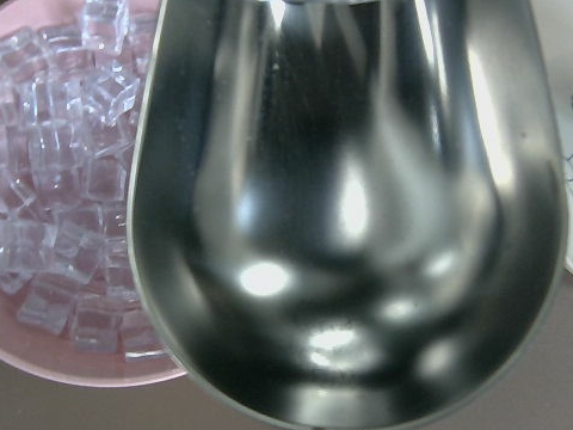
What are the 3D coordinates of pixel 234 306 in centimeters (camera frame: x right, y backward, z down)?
(-1.3, -13.4, 2.2)

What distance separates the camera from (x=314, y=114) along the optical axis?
0.474ft

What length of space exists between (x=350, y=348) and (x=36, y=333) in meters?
0.20

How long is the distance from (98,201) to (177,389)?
119 millimetres

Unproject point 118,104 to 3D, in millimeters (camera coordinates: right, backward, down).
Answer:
(-87, -288, -57)

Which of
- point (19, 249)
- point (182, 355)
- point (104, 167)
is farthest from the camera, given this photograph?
point (104, 167)

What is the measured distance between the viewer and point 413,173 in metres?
0.14

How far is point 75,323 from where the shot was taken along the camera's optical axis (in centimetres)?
27.3

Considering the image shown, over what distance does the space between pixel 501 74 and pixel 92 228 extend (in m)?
0.22

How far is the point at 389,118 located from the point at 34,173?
8.44 inches

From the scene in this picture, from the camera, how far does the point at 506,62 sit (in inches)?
5.42

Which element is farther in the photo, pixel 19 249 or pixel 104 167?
pixel 104 167

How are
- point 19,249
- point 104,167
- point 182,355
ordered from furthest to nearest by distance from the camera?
point 104,167 → point 19,249 → point 182,355

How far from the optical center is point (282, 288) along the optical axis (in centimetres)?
13.7

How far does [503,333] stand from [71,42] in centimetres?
24.9

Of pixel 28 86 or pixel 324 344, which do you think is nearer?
pixel 324 344

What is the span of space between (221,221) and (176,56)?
41 mm

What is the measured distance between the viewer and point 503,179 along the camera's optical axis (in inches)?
5.40

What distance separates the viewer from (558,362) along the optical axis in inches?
12.95

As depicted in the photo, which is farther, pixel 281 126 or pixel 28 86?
pixel 28 86

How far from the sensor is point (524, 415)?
1.057ft

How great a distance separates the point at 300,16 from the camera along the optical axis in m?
0.14

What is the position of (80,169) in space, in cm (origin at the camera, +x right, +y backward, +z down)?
(-10.9, -29.2, -2.4)
